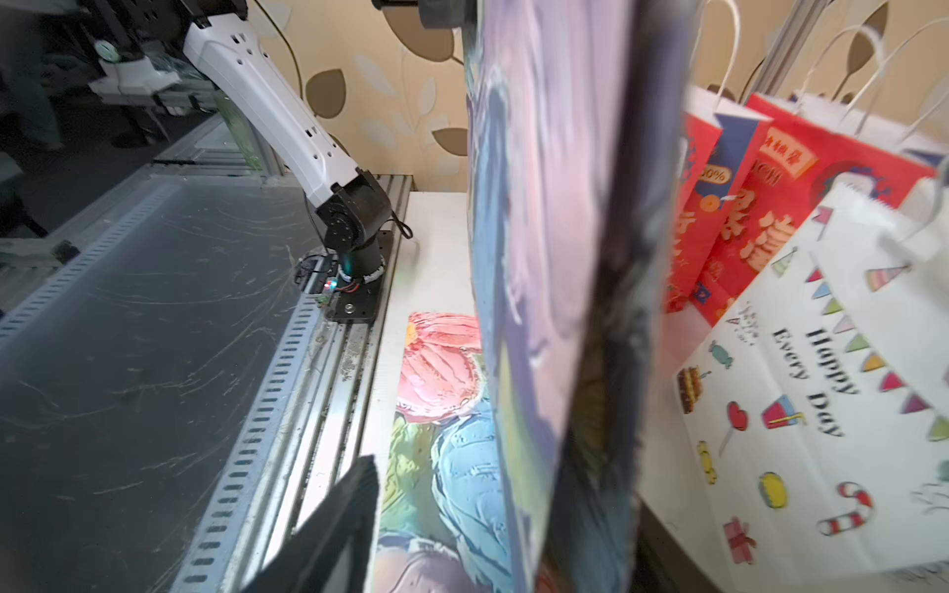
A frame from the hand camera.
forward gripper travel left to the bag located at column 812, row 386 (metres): 0.123
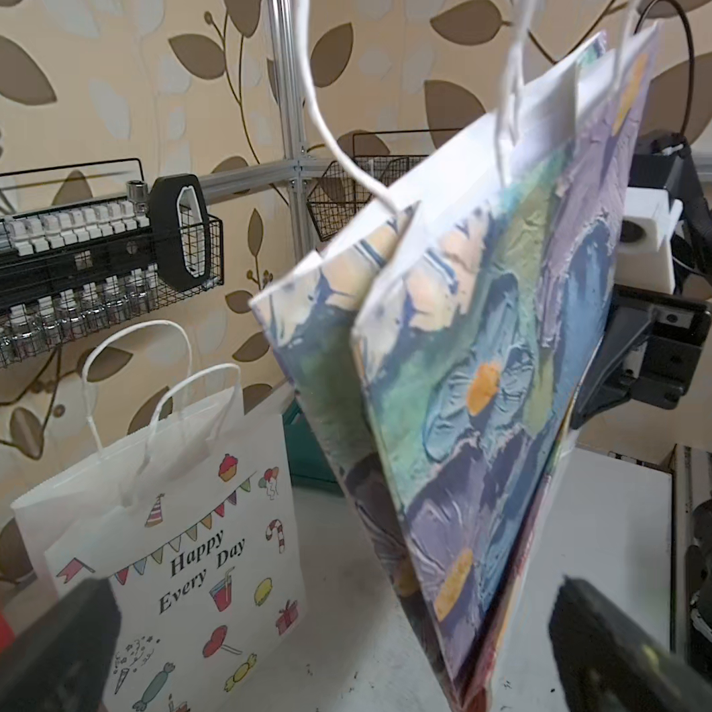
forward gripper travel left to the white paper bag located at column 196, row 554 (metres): 0.210
